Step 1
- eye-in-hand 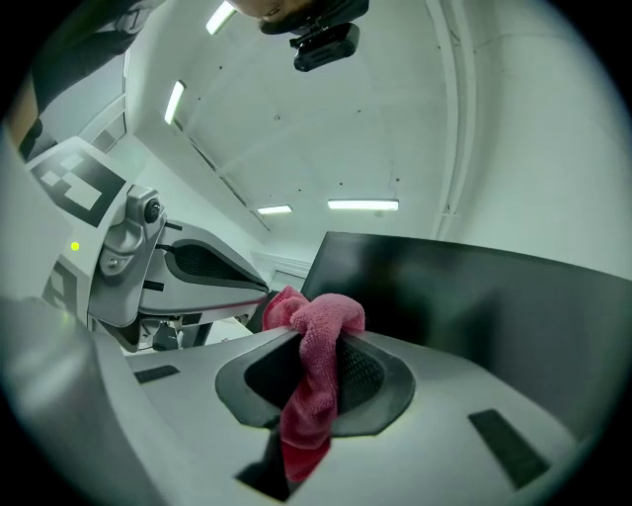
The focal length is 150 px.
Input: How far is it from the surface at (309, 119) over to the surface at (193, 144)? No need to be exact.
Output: ~3.3 metres
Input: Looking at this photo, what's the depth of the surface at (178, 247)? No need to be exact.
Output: ~0.1 metres
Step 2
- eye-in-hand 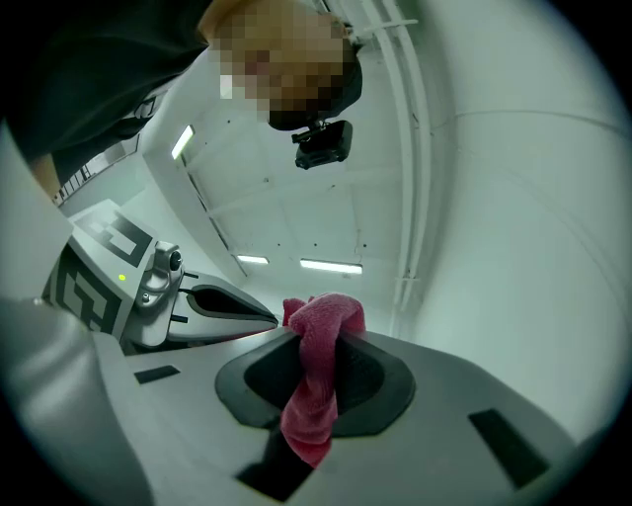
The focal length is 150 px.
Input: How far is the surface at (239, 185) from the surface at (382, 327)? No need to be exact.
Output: ~4.1 metres
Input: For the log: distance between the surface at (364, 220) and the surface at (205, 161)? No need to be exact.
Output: ~3.8 metres
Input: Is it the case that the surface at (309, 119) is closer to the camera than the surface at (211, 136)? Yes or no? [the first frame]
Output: Yes
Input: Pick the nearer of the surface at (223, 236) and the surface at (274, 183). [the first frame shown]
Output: The surface at (274, 183)
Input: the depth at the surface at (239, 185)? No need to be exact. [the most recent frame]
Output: ~2.8 metres
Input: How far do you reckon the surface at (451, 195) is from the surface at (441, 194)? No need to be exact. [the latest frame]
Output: ~0.3 metres
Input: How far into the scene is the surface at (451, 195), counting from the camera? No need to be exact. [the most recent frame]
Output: ~1.1 metres
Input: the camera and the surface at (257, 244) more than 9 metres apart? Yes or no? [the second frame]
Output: No
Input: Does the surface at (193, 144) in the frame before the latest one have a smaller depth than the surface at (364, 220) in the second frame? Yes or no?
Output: No
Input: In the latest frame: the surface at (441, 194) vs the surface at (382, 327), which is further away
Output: The surface at (382, 327)
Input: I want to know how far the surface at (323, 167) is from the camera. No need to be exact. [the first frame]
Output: ~2.4 metres
